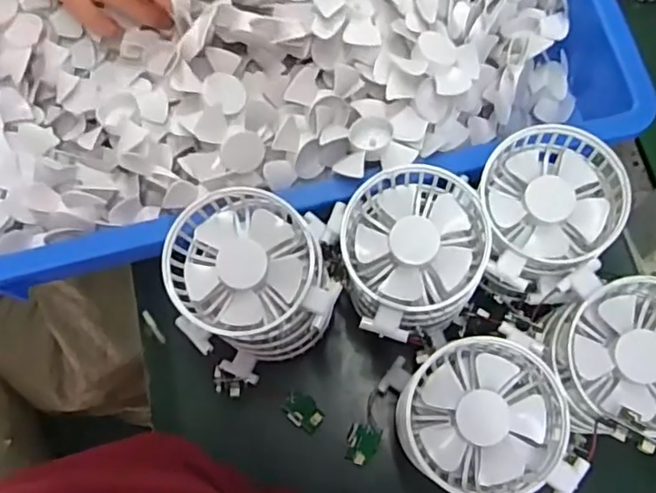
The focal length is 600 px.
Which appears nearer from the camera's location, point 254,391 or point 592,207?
point 592,207

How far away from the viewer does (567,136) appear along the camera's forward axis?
0.385 m

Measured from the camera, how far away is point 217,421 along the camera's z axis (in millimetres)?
458

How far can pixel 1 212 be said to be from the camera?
0.470 metres

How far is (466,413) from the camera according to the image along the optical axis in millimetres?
339

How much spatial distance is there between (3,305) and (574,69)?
879 mm

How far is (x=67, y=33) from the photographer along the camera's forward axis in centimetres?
50.3

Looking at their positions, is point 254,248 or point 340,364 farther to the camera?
point 340,364

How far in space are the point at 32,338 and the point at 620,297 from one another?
897 mm

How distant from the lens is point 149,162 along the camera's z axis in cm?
45.2

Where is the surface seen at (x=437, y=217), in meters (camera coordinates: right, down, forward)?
(0.068, -0.017, 0.371)

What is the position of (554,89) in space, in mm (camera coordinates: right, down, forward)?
(187, -128, 496)

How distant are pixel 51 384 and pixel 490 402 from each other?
0.845 metres

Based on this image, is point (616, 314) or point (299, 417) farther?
point (299, 417)

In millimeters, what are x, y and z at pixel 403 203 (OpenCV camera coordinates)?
(49, -27, 391)

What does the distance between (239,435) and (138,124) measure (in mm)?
246

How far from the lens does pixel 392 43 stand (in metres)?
0.465

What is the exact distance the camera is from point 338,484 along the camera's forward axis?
451mm

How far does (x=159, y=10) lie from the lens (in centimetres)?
48.7

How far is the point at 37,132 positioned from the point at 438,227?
1.058 ft

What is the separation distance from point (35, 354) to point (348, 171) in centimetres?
75.8

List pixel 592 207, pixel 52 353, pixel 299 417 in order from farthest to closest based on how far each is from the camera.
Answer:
1. pixel 52 353
2. pixel 299 417
3. pixel 592 207

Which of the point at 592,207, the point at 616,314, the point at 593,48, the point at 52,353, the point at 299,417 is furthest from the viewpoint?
the point at 52,353
